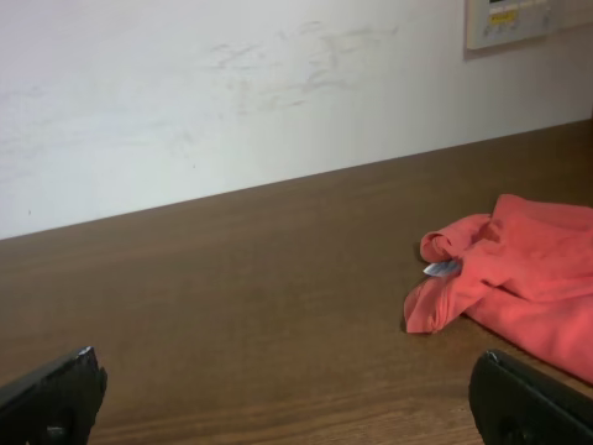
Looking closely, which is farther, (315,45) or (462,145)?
(462,145)

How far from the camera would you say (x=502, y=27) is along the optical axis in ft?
1.81

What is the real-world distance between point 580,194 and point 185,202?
1.699ft

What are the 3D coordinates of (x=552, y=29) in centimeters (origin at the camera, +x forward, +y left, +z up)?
(56.3, -35.7, 27.0)

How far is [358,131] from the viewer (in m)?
0.61

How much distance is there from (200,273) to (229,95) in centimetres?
26.5

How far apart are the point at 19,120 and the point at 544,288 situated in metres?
0.64

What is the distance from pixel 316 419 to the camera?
26.9 cm

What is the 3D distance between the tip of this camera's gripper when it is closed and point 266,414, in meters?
0.21

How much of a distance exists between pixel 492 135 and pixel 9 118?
0.71 meters

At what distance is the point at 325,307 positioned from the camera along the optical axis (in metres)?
0.36

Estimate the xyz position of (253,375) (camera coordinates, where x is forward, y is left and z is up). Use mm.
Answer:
(309, 33, -118)

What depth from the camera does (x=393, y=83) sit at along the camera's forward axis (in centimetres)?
58.0

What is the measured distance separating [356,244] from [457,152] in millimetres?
278

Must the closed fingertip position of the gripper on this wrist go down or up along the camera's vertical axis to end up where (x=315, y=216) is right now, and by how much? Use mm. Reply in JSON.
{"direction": "up", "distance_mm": 42}

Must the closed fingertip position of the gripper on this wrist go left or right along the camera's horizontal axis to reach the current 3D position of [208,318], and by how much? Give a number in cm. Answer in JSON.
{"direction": "left", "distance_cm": 8.0}

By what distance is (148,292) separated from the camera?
425 mm

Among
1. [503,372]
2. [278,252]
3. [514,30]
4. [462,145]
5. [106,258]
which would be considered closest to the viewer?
[503,372]

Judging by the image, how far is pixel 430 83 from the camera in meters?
0.59

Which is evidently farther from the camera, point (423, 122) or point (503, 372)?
point (423, 122)

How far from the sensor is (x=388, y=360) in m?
0.30

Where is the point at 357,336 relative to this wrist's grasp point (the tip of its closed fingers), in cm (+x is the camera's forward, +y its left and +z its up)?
(23.2, -5.2, -5.8)

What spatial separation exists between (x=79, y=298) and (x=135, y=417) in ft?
0.65

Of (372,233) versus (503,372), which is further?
(372,233)

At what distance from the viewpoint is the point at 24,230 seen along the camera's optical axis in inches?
23.90

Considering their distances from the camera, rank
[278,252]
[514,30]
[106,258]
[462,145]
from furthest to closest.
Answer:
[462,145] → [514,30] → [106,258] → [278,252]

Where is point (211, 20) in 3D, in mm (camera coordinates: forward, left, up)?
(515, 110, 263)
